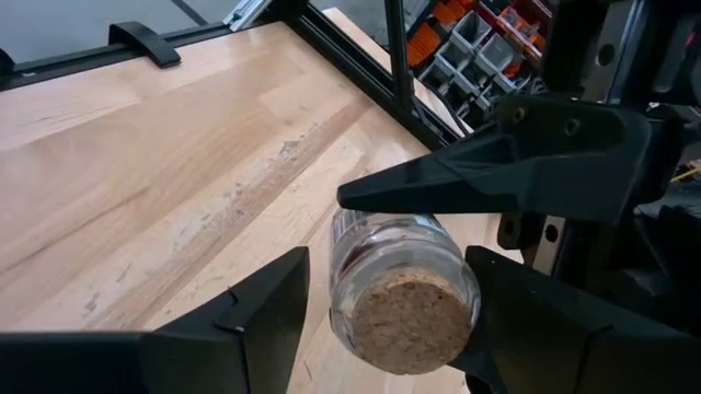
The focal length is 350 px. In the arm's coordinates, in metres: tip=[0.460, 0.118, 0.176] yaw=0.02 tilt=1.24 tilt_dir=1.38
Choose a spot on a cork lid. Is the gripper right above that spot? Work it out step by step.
Cork lid: at (410, 321)
Going straight down, the gripper lands at: (386, 258)
Gap right in the picture ≈ -0.003 m
Gap up in the picture ≈ -0.027 m
Picture right, in the arm's axes = (cos(yaw), sin(yaw)) = (cos(0.02), sin(0.02)) = (1.000, 0.020)
Picture up, in the arm's axes = (-sin(yaw), cos(yaw)) = (-0.020, 1.000)
Move = gap right × picture right + gap up × picture up = -0.003 × (1.000, 0.020) + (-0.027) × (-0.020, 1.000) = (-0.002, -0.027) m
Target = tip + move = (0.460, 0.118) + (-0.002, -0.027) = (0.458, 0.091) m
Distance to move = √((-0.002)² + (-0.027)²) = 0.027 m
Lined up (within 0.02 m)? 0.027 ≥ 0.02, so no
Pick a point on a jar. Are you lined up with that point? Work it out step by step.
Jar: at (405, 289)
Going straight down, the gripper lands at: (386, 258)
Gap right in the picture ≈ -0.007 m (as if seen from straight overhead; perspective puts the point's pixel right of the landing spot)
Gap up in the picture ≈ -0.023 m
Picture right, in the arm's axes = (cos(yaw), sin(yaw)) = (cos(0.02), sin(0.02)) = (1.000, 0.020)
Picture up, in the arm's axes = (-sin(yaw), cos(yaw)) = (-0.020, 1.000)
Move = gap right × picture right + gap up × picture up = -0.007 × (1.000, 0.020) + (-0.023) × (-0.020, 1.000) = (-0.007, -0.023) m
Target = tip + move = (0.460, 0.118) + (-0.007, -0.023) = (0.453, 0.095) m
Distance to move = √((-0.007)² + (-0.023)²) = 0.024 m
Lined up (within 0.02 m)? 0.024 ≥ 0.02, so no
